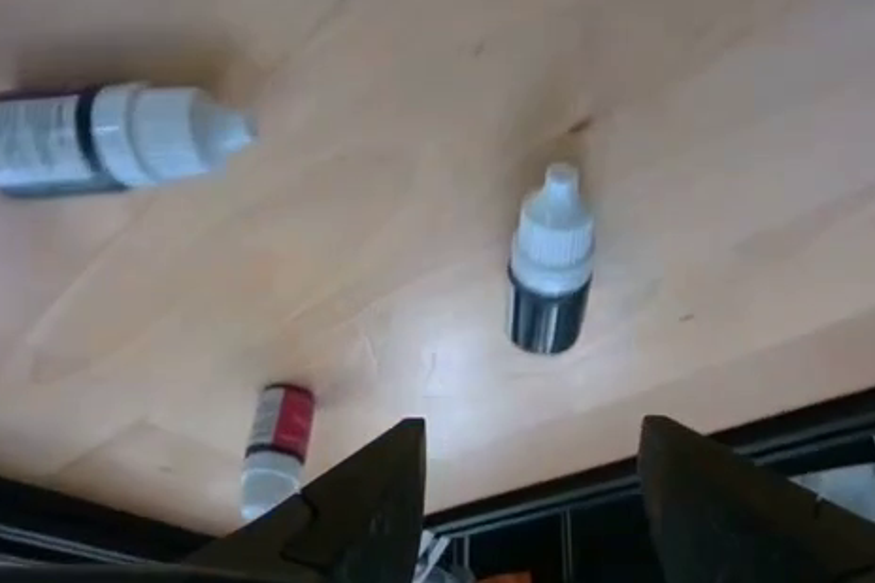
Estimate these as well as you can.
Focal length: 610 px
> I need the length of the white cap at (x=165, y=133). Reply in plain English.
Estimated 0.024 m.
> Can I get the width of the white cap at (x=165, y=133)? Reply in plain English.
About 0.014 m, judging by the image.
